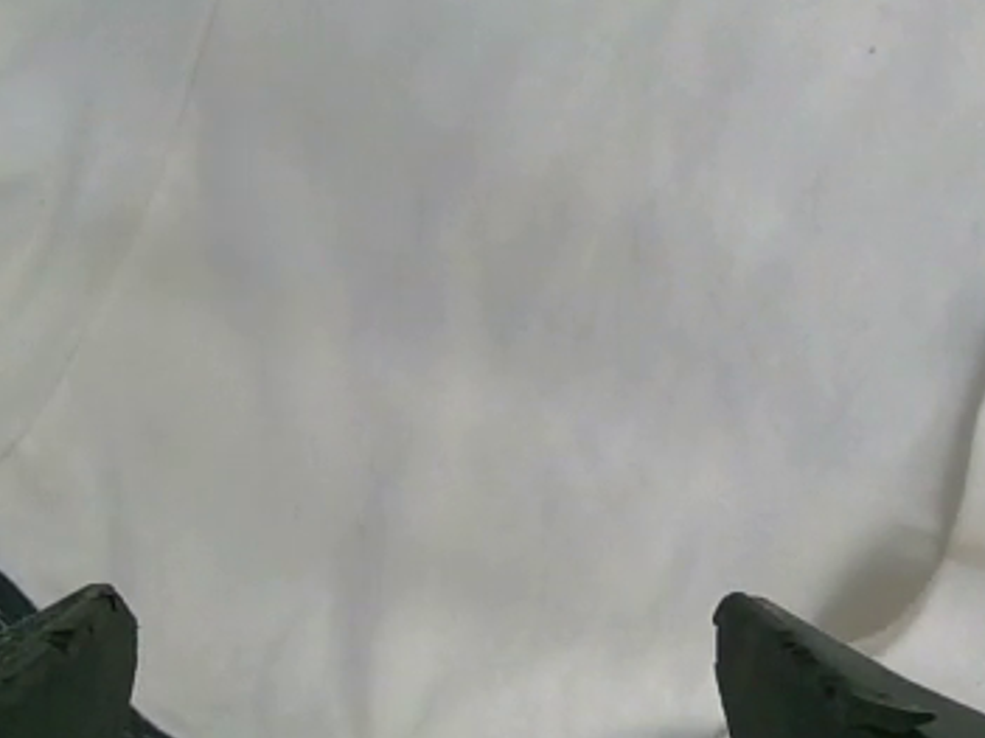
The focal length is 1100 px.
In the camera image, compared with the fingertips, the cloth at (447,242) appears higher.
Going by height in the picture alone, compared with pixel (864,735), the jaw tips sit higher.
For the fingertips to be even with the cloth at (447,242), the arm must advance 3.7 inches.
